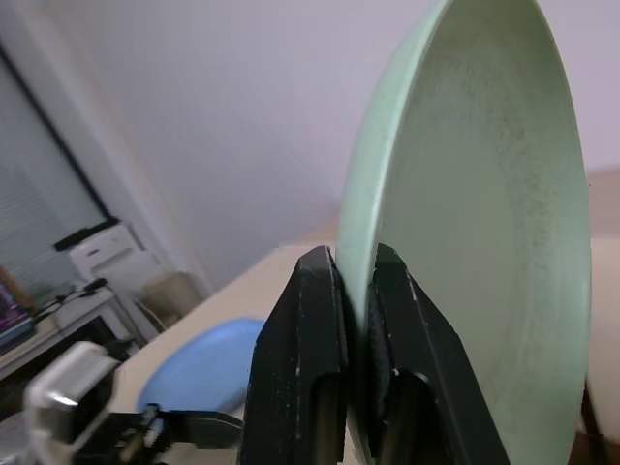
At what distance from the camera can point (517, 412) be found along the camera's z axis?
0.520 feet

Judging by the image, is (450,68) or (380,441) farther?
(450,68)

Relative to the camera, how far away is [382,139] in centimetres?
7.2

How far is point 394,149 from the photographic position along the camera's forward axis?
0.071m

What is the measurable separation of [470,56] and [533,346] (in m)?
0.134

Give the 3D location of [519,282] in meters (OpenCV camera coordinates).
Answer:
(0.103, 0.024, 0.183)

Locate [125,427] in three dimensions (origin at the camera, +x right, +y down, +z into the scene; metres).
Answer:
(-0.119, 0.129, 0.250)

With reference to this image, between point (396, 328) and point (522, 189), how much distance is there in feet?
0.495

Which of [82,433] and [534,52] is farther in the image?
[82,433]

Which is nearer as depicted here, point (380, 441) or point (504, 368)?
point (380, 441)

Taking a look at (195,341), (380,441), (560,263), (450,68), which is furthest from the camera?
(195,341)

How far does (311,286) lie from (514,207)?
14.7cm

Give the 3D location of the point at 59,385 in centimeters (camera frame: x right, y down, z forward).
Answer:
(-14.2, 8.8, 21.9)

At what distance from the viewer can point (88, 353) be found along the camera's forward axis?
23.8 centimetres

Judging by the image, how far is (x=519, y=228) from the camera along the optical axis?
0.182 meters

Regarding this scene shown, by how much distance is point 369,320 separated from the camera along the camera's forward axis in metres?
0.069

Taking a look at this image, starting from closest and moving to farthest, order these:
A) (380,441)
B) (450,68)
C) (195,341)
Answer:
(380,441) < (450,68) < (195,341)

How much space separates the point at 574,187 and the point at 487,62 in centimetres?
8.9

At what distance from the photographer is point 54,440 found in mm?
222

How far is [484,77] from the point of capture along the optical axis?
14.3cm

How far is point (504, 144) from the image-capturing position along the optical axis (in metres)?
0.165

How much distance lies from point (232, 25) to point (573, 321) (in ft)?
2.834

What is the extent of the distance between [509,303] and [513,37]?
0.369 ft
